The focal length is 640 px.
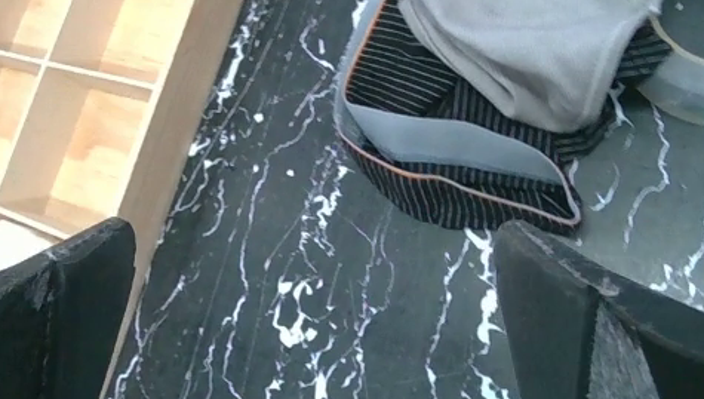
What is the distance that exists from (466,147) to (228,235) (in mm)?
175

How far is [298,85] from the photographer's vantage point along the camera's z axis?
43.4 centimetres

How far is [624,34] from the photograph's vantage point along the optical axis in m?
0.284

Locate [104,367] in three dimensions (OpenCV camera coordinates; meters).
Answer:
(-0.050, 0.034, 0.131)

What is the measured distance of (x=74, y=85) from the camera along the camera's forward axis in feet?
1.590

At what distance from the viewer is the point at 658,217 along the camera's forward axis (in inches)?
13.28

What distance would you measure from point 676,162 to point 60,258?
0.317 m

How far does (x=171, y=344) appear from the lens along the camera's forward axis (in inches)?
17.01

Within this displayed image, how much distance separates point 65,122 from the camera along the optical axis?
0.488 metres

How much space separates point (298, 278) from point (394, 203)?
7.7 cm

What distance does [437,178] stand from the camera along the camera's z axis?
0.343m

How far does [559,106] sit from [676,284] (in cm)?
10.8

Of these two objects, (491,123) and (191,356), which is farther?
(191,356)

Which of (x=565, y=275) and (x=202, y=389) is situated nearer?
(x=565, y=275)

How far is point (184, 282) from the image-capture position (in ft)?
1.436

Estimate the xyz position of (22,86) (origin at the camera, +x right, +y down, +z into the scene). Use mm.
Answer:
(-276, -95, 529)

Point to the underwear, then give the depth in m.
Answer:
(522, 18), 0.322 m

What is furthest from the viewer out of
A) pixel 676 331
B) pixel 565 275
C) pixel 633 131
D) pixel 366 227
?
pixel 366 227
